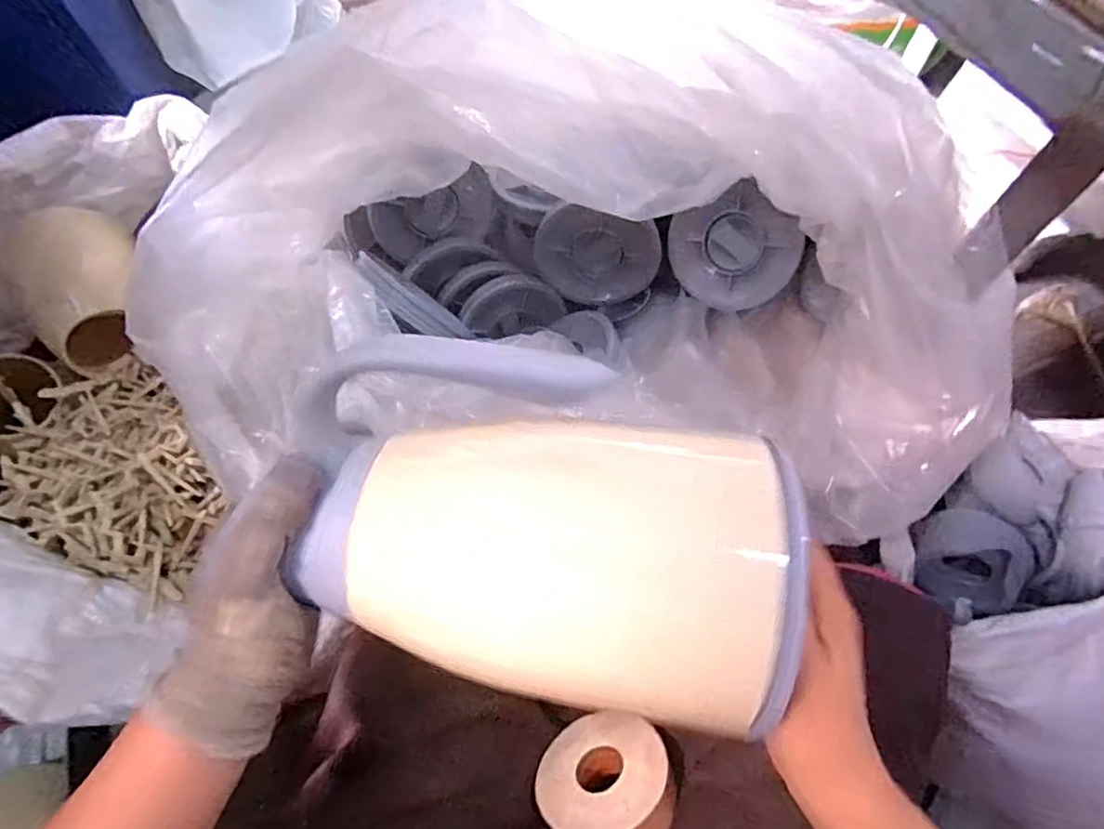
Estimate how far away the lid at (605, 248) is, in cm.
64.7
